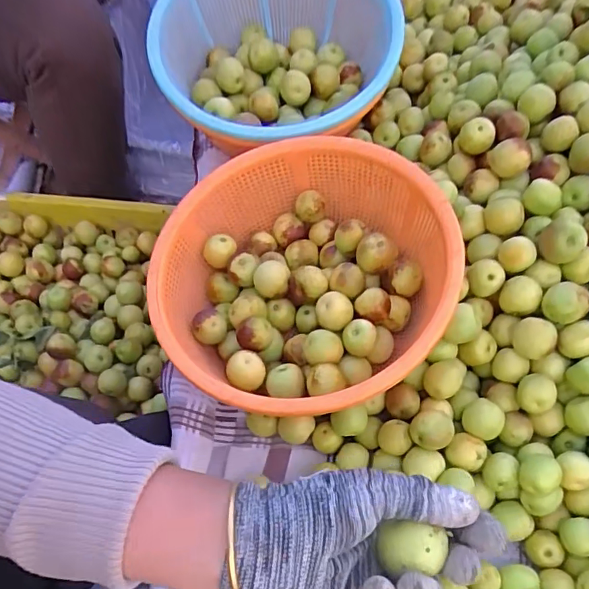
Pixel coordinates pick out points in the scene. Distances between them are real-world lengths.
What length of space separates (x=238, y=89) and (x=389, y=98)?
0.589 ft

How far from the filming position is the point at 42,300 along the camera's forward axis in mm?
695

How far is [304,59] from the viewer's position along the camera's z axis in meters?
0.63

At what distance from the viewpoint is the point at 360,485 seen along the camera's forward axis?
8.81 inches

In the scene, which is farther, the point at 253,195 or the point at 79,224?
the point at 79,224

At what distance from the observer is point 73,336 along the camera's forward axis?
2.154ft

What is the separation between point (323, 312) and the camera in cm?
44.3

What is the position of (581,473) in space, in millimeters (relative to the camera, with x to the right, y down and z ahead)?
(236, 148, 385)

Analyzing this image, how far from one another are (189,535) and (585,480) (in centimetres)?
33.8

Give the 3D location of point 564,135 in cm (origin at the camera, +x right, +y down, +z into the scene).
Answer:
(25.7, -14.4, 50.6)

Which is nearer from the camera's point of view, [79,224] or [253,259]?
[253,259]

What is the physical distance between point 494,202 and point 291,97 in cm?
27.1

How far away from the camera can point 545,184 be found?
1.547ft

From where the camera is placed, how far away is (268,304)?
48.6 cm

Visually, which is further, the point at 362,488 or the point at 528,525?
the point at 528,525

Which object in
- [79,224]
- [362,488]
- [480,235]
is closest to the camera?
[362,488]

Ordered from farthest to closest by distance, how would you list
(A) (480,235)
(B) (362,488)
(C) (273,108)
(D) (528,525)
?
1. (C) (273,108)
2. (A) (480,235)
3. (D) (528,525)
4. (B) (362,488)

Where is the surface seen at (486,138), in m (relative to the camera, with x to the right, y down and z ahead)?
(0.191, -0.147, 0.529)

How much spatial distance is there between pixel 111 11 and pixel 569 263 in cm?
112.7

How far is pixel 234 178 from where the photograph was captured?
1.677ft

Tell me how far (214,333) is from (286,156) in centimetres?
18.7

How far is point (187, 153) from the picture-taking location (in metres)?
0.90

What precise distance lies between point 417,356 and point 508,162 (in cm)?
24.0
